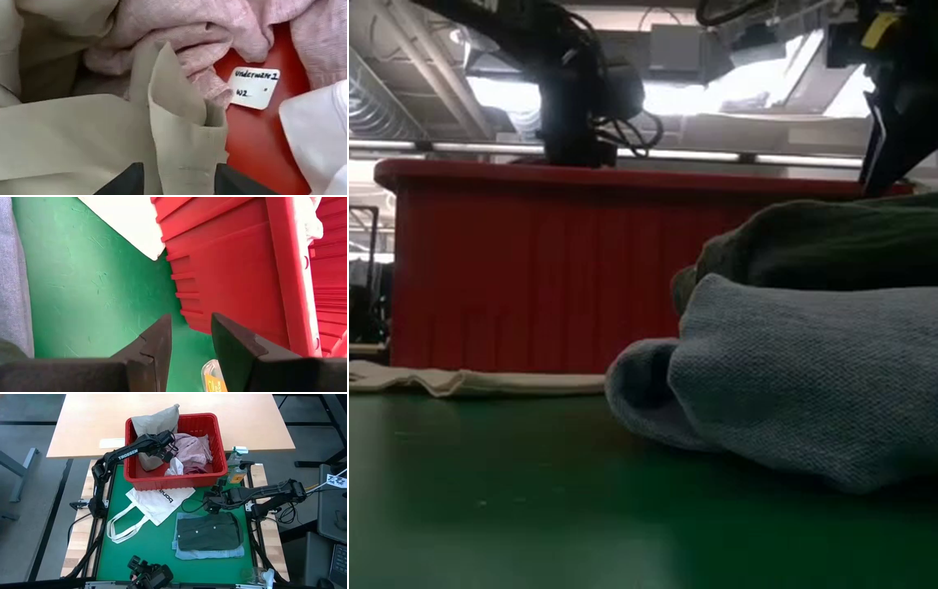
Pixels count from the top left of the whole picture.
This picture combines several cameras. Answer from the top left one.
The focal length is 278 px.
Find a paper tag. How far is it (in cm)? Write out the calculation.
Pixel: (256, 88)
Endpoints: (228, 80), (274, 90)
Size in pixels = sqrt((274 - 228)^2 + (90 - 80)^2) = 47 px
True size: about 3.9 cm
Depth = focal length * true size / size in pixels = 278 * 3.9 / 47 = 23.1 cm
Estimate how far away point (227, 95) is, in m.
0.238
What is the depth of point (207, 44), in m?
0.216
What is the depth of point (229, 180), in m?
0.090
